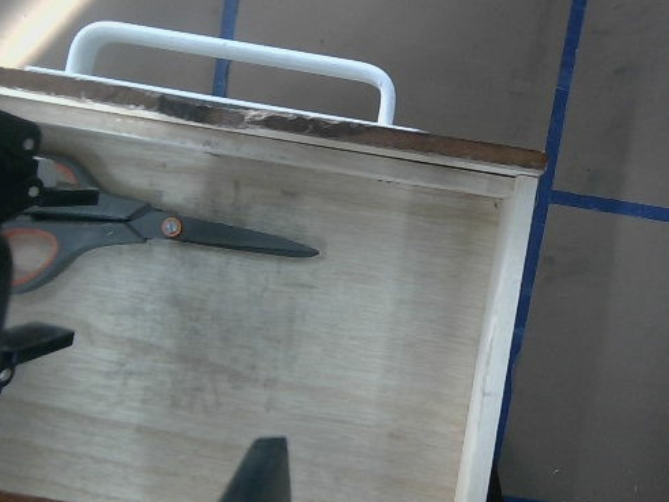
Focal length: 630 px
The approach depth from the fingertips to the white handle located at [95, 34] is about 16.5 centimetres.
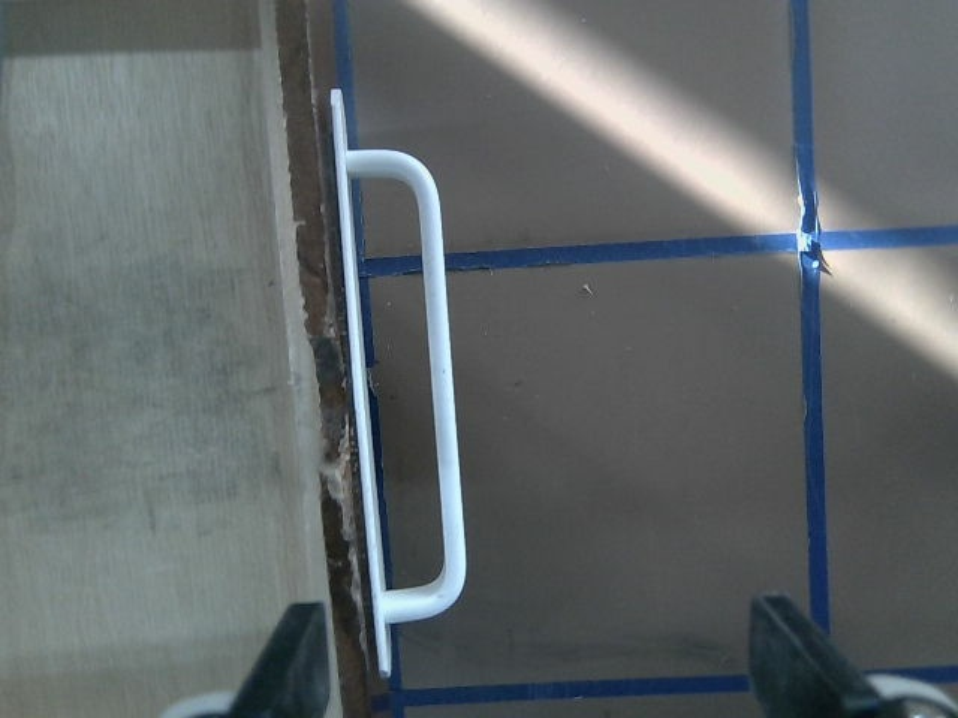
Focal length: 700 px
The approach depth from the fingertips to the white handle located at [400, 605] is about 8.2 centimetres.
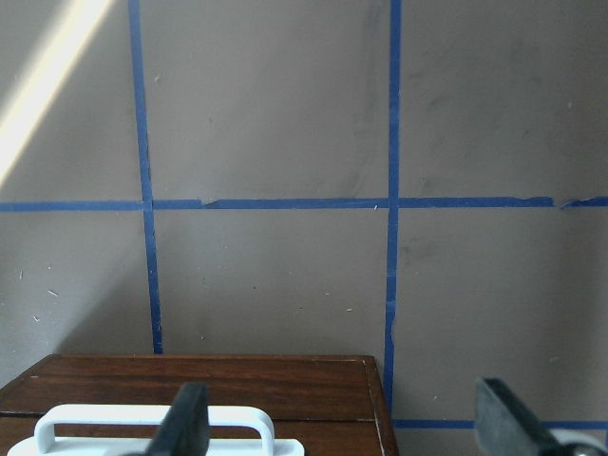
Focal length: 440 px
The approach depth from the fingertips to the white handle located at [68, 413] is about 13.2 centimetres.
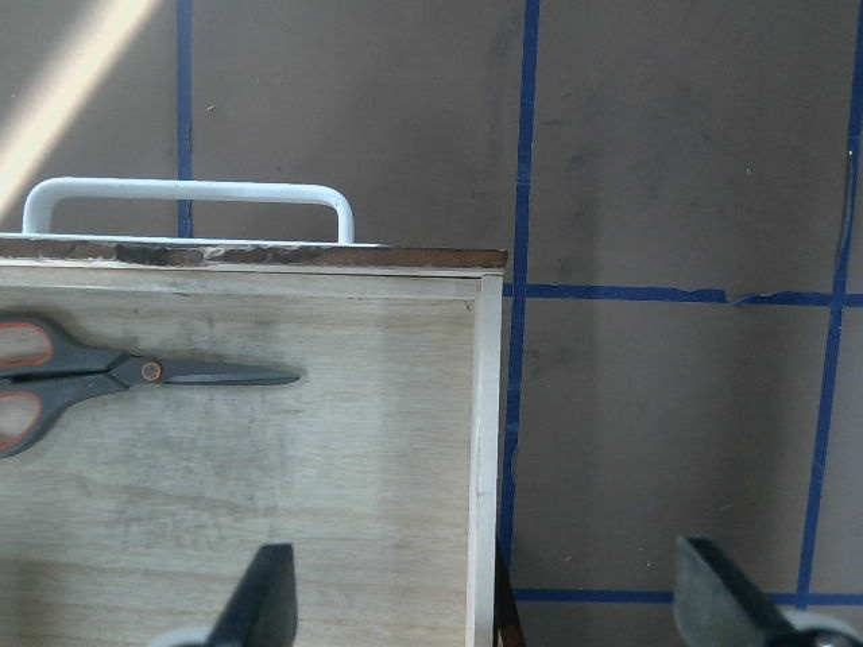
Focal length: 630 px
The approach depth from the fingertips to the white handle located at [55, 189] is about 16.2 centimetres.
